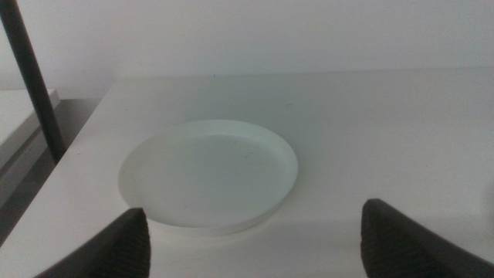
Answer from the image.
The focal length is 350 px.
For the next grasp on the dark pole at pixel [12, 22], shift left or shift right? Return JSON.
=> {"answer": "left"}
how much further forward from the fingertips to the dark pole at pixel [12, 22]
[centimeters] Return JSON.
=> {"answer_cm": 31}
